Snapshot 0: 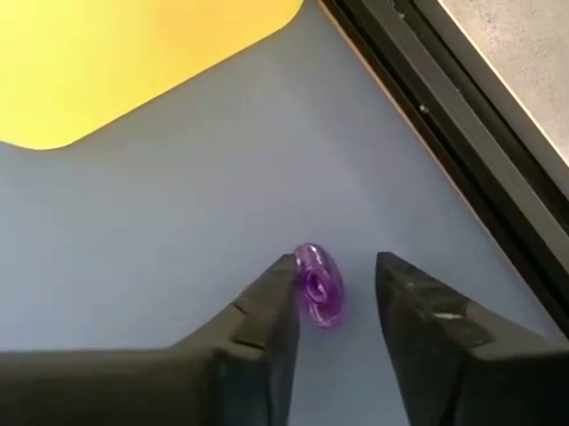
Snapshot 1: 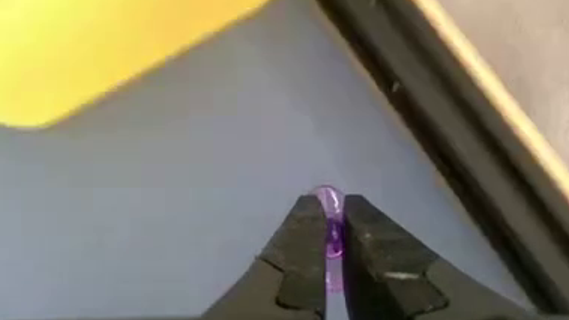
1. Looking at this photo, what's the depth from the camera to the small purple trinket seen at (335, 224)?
Its depth is about 9.3 centimeters.
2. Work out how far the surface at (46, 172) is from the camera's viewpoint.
I'd say 15.7 centimeters.
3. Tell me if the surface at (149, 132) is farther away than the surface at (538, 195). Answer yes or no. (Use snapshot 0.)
Yes.
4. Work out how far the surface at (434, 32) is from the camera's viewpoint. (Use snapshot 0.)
The surface at (434, 32) sits about 11.5 centimeters away.
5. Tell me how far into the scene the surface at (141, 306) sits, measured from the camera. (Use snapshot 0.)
Somewhere near 11.7 centimeters.
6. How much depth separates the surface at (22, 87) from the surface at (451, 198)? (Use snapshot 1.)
It's 3.2 centimeters farther away.
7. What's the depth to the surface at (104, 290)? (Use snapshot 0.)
I'd estimate 11.8 centimeters.
